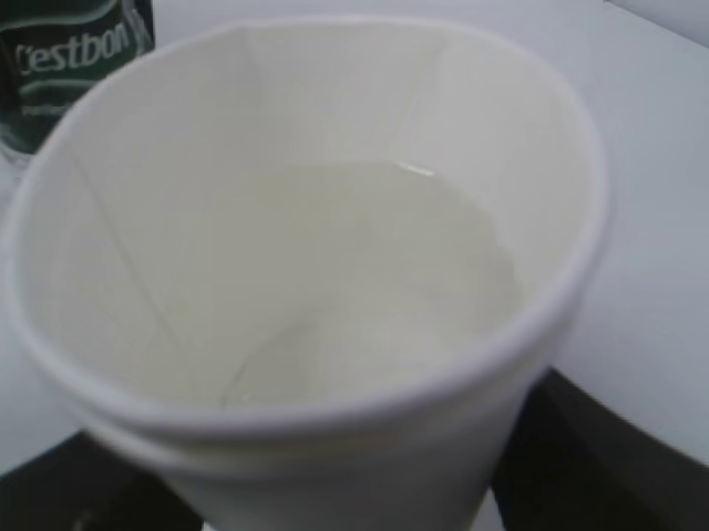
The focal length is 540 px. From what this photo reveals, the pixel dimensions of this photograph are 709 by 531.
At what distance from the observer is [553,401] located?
85 millimetres

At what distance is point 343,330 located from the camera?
0.495ft

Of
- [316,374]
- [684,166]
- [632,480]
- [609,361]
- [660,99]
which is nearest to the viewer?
[632,480]

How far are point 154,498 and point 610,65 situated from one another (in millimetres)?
356

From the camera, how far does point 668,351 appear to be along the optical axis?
0.187m

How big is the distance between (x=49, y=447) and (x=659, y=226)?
0.247m

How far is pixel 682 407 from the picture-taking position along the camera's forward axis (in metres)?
0.172

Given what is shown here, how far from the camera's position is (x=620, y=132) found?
0.942 feet

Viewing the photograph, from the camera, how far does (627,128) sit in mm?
288

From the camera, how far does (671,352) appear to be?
7.34 inches

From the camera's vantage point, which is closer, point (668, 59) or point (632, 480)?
point (632, 480)

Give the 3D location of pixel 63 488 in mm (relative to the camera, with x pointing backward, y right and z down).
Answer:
(-65, -35, 29)

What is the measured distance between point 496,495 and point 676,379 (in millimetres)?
107

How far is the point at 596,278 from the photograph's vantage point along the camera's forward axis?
0.701 feet

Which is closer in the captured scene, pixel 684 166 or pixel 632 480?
pixel 632 480

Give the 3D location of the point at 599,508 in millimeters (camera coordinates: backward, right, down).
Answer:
(-62, 28, 30)

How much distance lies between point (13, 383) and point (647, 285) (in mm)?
239
